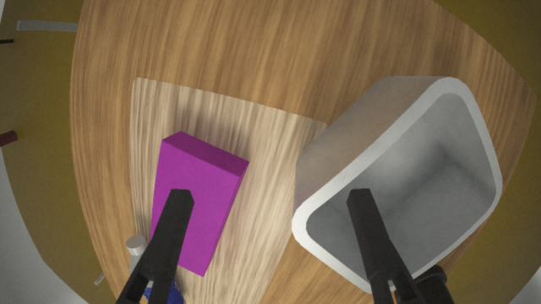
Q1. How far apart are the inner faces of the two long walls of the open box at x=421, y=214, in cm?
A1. 11

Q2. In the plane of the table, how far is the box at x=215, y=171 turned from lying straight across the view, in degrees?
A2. 68

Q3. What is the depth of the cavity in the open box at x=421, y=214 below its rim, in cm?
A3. 8

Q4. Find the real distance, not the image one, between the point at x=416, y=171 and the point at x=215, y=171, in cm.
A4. 19

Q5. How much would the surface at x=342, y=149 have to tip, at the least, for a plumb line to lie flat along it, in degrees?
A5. 0

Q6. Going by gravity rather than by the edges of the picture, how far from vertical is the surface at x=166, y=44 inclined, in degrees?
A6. 90

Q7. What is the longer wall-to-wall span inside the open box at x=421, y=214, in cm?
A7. 12

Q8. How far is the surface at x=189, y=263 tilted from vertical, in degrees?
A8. 90

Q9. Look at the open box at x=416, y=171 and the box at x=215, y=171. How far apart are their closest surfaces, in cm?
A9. 4

